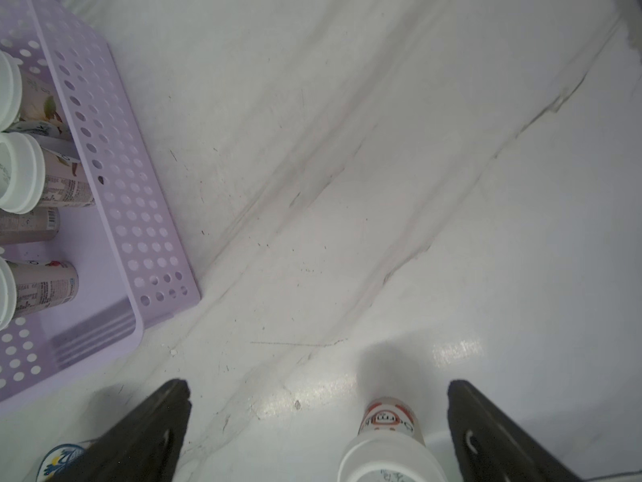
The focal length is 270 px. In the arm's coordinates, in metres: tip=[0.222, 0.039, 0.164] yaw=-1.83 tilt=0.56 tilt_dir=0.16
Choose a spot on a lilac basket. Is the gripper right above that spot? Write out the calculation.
Lilac basket: at (118, 239)
Going straight down, the gripper lands at: (361, 309)
Gap right in the image ≈ -0.184 m
Gap up in the image ≈ 0.056 m
Image right, in the arm's axes = (cos(yaw), sin(yaw)) = (cos(-1.83), sin(-1.83)) = (-0.256, -0.967)
Image up, in the arm's axes = (-sin(yaw), cos(yaw)) = (0.967, -0.256)
Move = gap right × image right + gap up × image up = -0.184 × (-0.256, -0.967) + 0.056 × (0.967, -0.256) = (0.101, 0.164) m
Target = tip + move = (0.222, 0.039) + (0.101, 0.164) = (0.323, 0.203) m
Length of the move = √(0.101² + 0.164²) = 0.193 m
Lined up (within 0.02 m)? 0.193 ≥ 0.02, so no
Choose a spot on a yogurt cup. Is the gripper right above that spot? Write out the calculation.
Yogurt cup: at (24, 178)
Going straight down, the gripper lands at: (361, 309)
Gap right in the image ≈ -0.290 m
Gap up in the image ≈ 0.107 m
Image right, in the arm's axes = (cos(yaw), sin(yaw)) = (cos(-1.83), sin(-1.83)) = (-0.256, -0.967)
Image up, in the arm's axes = (-sin(yaw), cos(yaw)) = (0.967, -0.256)
Move = gap right × image right + gap up × image up = -0.290 × (-0.256, -0.967) + 0.107 × (0.967, -0.256) = (0.178, 0.253) m
Target = tip + move = (0.222, 0.039) + (0.178, 0.253) = (0.400, 0.292) m
Length of the move = √(0.178² + 0.253²) = 0.309 m
Lined up (within 0.02 m)? 0.309 ≥ 0.02, so no
